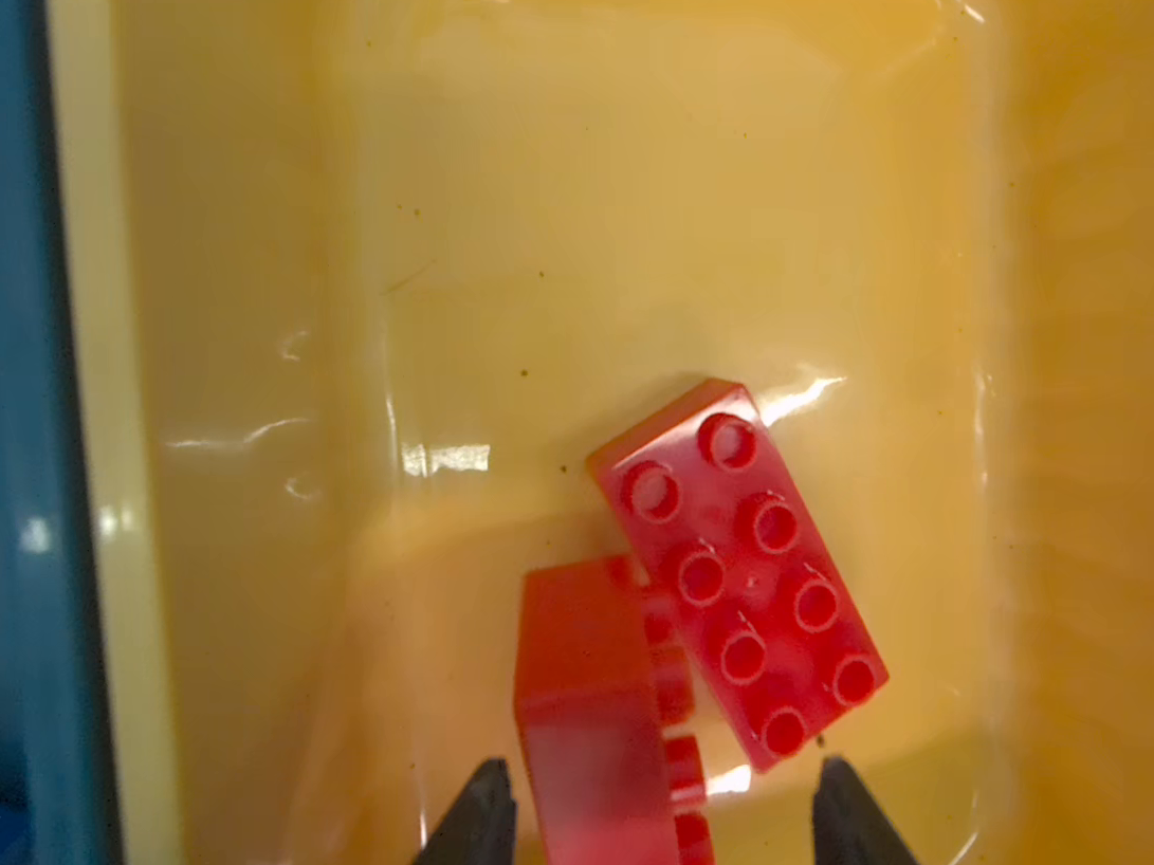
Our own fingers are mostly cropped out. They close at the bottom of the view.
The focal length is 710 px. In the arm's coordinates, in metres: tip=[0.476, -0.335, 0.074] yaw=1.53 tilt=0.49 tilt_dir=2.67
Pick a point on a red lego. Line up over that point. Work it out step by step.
Red lego: pixel (601, 790)
Where the gripper would land: (652, 799)
Error right in the image ≈ -0.007 m
Error up in the image ≈ 0.004 m
Image right, in the arm's axes = (cos(yaw), sin(yaw)) = (cos(1.53), sin(1.53)) = (0.041, 0.999)
Image up, in the arm's axes = (-sin(yaw), cos(yaw)) = (-0.999, 0.041)
Move = error right × image right + error up × image up = -0.007 × (0.041, 0.999) + 0.004 × (-0.999, 0.041) = (-0.004, -0.007) m
Goal = tip + move = (0.476, -0.335) + (-0.004, -0.007) = (0.472, -0.342) m
Distance to move = √((-0.004)² + (-0.007)²) = 0.008 m
Already lined up (within 0.02 m)? 0.008 < 0.02, so yes
